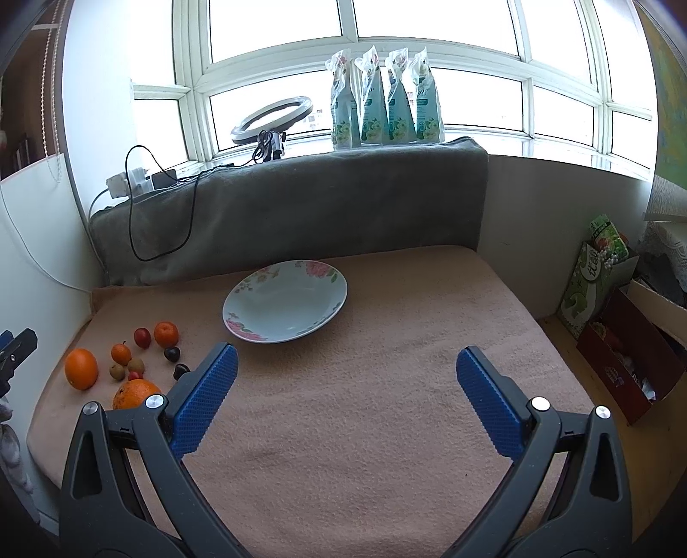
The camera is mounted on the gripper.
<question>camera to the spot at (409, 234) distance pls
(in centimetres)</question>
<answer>Close to 44.2 centimetres.</answer>
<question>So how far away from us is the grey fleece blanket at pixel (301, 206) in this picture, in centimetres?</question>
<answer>39.7 centimetres, roughly.</answer>
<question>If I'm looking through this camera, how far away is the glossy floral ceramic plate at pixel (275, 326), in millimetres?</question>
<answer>I'd estimate 342 millimetres.</answer>
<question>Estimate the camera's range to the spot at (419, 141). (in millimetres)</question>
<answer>Roughly 526 millimetres.</answer>
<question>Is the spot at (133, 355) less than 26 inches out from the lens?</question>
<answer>Yes</answer>
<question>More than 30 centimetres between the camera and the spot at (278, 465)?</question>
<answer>No</answer>
